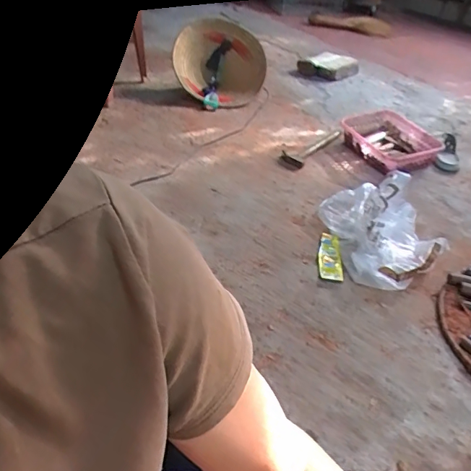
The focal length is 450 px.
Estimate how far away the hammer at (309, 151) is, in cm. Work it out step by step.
Opposite edges: (278, 158), (340, 134)
Actual size parallel to the image plane ≈ 21.0 cm
Size in the image = √((340 - 278)² + (158 - 134)²) = 66 px
Distance from the camera = focal length × actual size / size in the image = 450 × 21.0 / 66 = 143.2 cm
